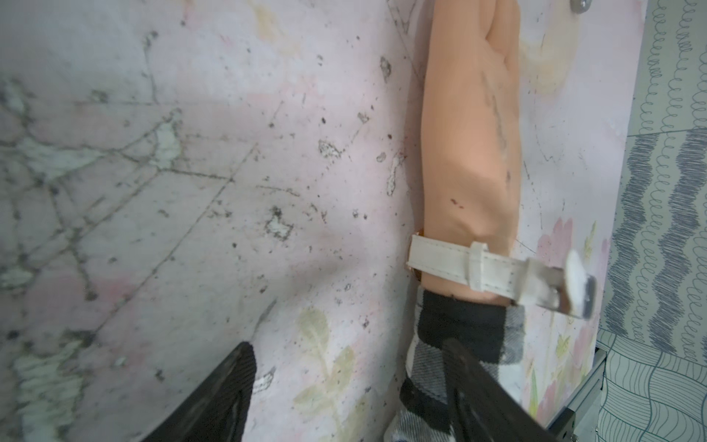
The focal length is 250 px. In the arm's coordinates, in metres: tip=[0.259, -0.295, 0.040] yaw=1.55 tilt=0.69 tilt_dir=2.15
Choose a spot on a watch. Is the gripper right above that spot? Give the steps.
Watch: pixel (458, 263)
Spot straight below the gripper: (319, 326)
Gap right in the picture ≈ 0.054 m
Gap up in the picture ≈ 0.028 m
Picture right, in the arm's axes = (cos(yaw), sin(yaw)) = (cos(1.55), sin(1.55)) = (0.021, 1.000)
Picture up, in the arm's axes = (-sin(yaw), cos(yaw)) = (-1.000, 0.021)
Move = gap right * picture right + gap up * picture up = 0.054 * (0.021, 1.000) + 0.028 * (-1.000, 0.021) = (-0.027, 0.055) m
New position = tip + move = (0.259, -0.295) + (-0.027, 0.055) = (0.232, -0.240) m
Length of the move = sqrt((-0.027)^2 + 0.055^2) = 0.061 m
Lined up (within 0.02 m)? 0.061 >= 0.02, so no
